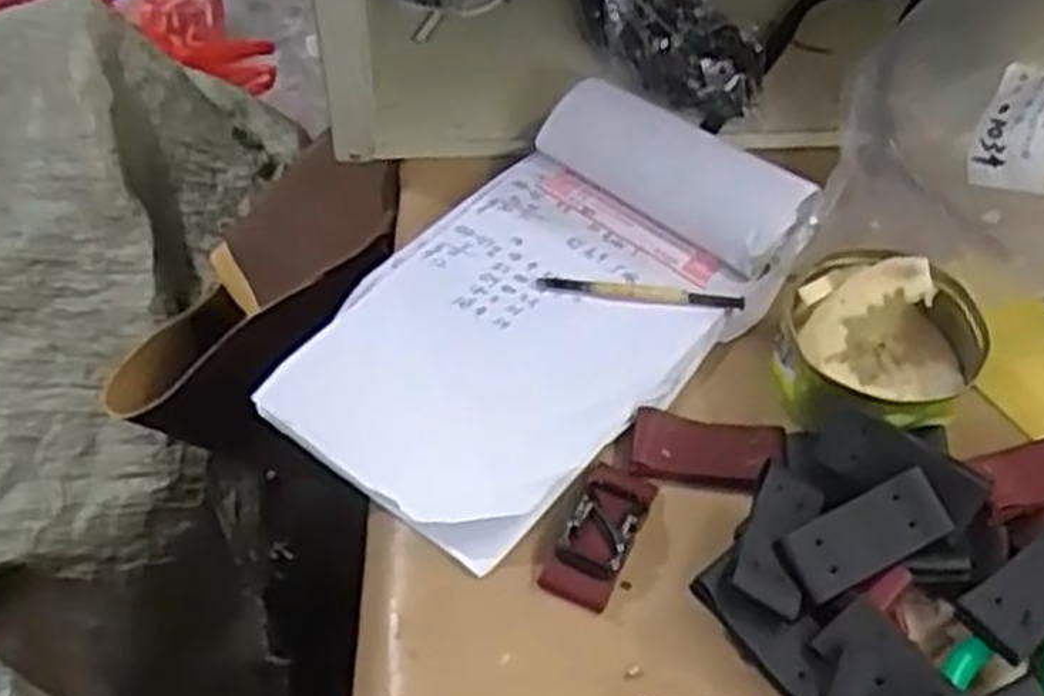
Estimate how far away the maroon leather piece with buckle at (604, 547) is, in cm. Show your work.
Endpoints: (624, 472), (566, 601)
True size ≈ 5.5 cm
Size in pixels = √((624 − 566)² + (601 − 472)²) = 141 px
Focal length ≈ 1070 px
Depth = focal length × true size ÷ size in pixels = 1070 × 5.5 ÷ 141 = 41.7 cm
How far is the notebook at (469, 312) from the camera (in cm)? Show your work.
Endpoints: (725, 141), (368, 497)
True size ≈ 22.6 cm
Size in pixels = √((725 − 368)² + (497 − 141)²) = 504 px
Depth = focal length × true size ÷ size in pixels = 1070 × 22.6 ÷ 504 = 48.0 cm
